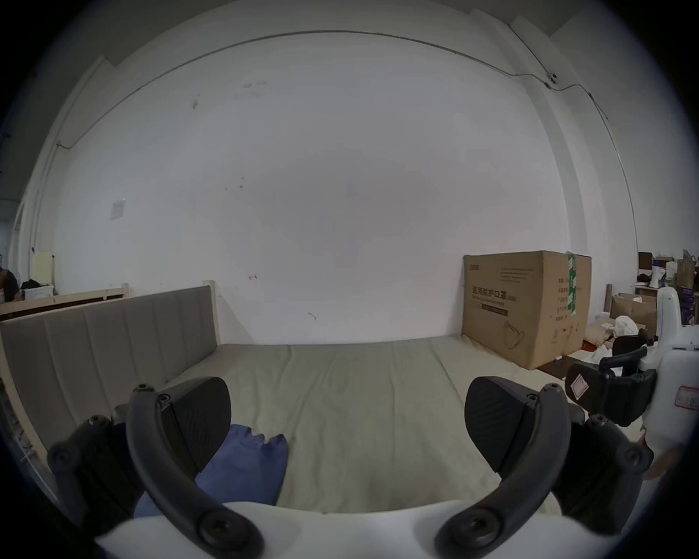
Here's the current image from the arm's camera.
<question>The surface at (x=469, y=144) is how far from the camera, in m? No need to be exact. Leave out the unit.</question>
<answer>1.12</answer>
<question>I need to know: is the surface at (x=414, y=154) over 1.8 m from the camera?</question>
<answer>No.</answer>
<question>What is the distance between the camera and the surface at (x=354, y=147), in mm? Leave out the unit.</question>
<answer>1095</answer>
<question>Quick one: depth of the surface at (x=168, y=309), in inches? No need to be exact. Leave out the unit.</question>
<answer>26</answer>
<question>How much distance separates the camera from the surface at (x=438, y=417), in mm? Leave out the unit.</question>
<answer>473</answer>
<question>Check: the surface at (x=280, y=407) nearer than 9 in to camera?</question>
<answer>No.</answer>
